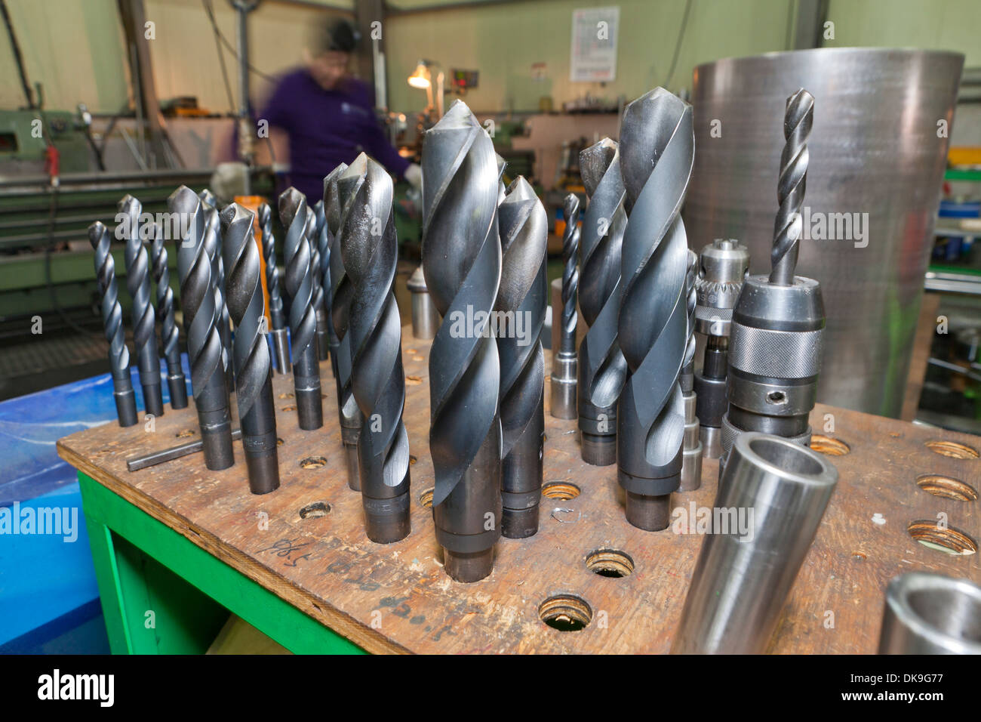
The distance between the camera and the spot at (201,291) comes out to 1.38 m.
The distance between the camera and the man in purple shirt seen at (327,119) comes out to 3.41 m.
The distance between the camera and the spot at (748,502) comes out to 0.94 m.
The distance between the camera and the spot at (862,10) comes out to 4.79 m.
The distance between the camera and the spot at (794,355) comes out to 1.19 m.
